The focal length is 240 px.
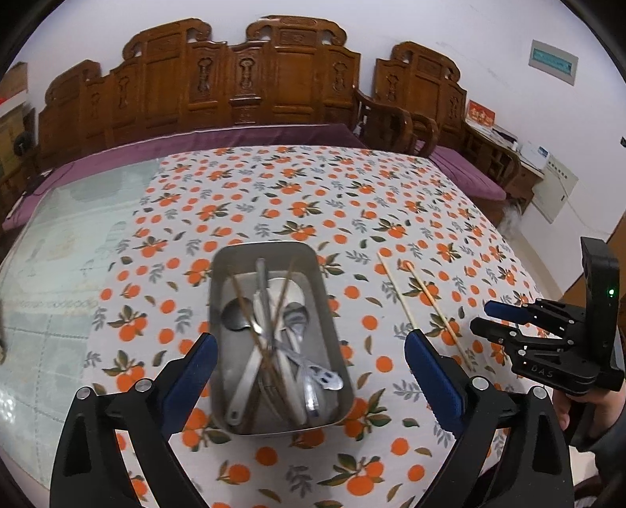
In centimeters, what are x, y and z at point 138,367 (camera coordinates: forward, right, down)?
(20.5, -20.3, 12.8)

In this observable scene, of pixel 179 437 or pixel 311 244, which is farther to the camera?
pixel 311 244

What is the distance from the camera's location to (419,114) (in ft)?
2.64

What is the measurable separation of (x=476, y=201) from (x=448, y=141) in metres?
0.64

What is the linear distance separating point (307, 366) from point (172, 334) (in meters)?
0.17

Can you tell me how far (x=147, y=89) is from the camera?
2.762 ft

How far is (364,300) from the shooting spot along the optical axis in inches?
12.38

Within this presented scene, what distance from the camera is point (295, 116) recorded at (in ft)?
3.73

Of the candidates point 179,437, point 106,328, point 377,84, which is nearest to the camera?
point 179,437

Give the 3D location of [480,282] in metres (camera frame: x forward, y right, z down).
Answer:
(0.367, 0.306, 0.048)

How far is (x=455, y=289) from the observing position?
0.35 m

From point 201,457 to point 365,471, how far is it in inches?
6.43

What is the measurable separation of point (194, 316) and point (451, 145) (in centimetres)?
175.3

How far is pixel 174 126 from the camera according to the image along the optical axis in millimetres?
1003

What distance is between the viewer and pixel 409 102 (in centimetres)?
118.6

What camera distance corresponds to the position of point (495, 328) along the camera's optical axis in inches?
6.74

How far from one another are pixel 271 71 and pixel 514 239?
79.95 inches

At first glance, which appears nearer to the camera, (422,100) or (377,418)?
(377,418)

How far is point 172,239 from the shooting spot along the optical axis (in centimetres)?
34.7

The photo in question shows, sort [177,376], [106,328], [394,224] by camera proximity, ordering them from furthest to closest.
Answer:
[394,224], [106,328], [177,376]

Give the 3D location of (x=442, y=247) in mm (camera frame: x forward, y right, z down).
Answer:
(415, 245, -14)

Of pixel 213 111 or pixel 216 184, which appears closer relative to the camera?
pixel 216 184

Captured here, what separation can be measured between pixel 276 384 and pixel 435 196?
1.855 feet
